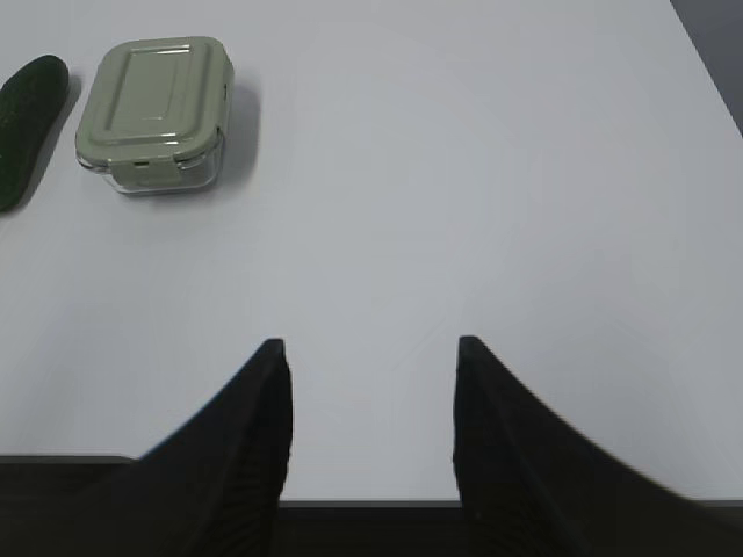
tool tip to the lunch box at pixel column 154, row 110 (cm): 36.0
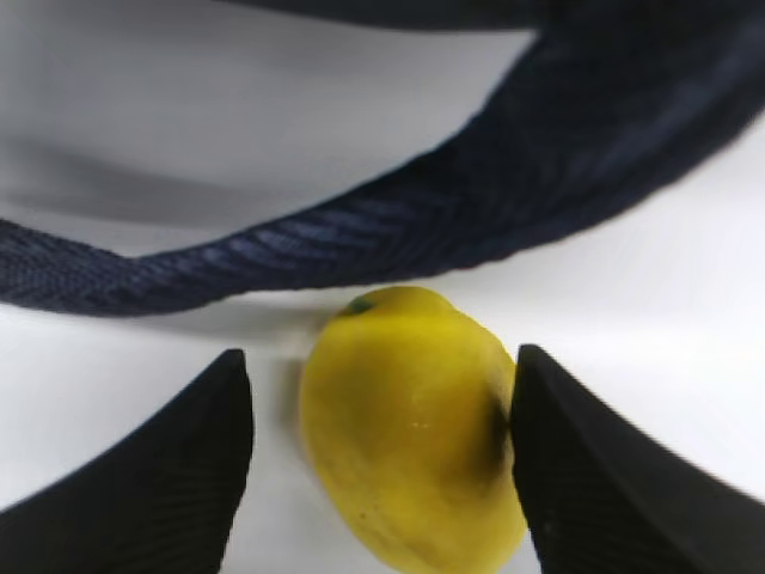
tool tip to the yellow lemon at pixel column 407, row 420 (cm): 1.0
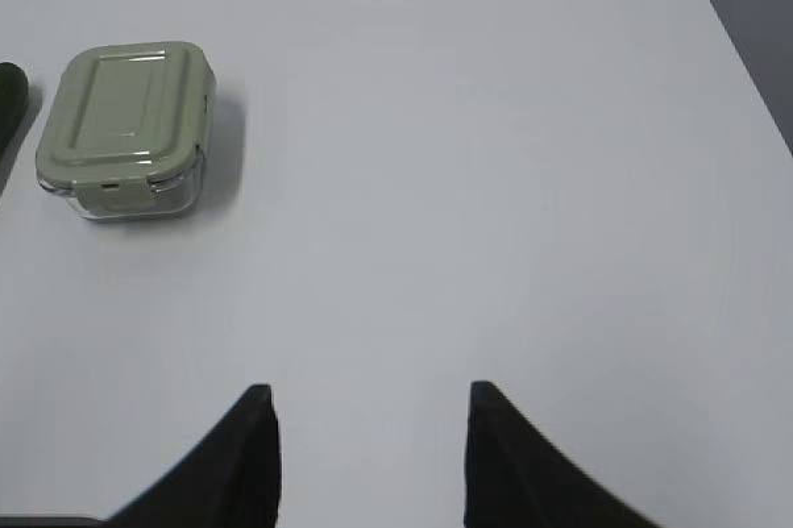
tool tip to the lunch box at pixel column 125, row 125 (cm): 36.1
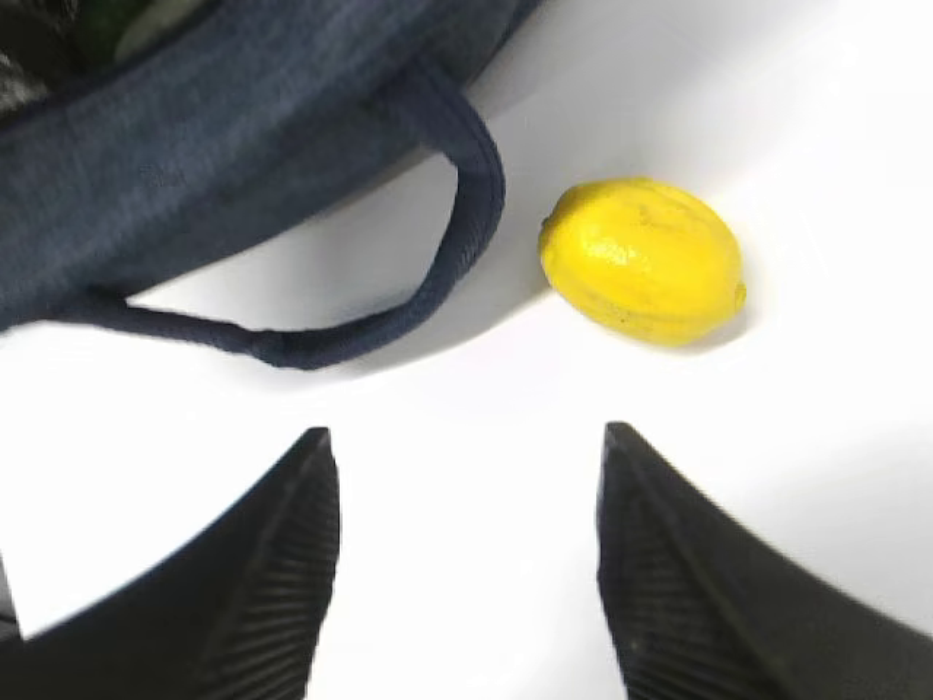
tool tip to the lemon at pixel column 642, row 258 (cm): 15.3
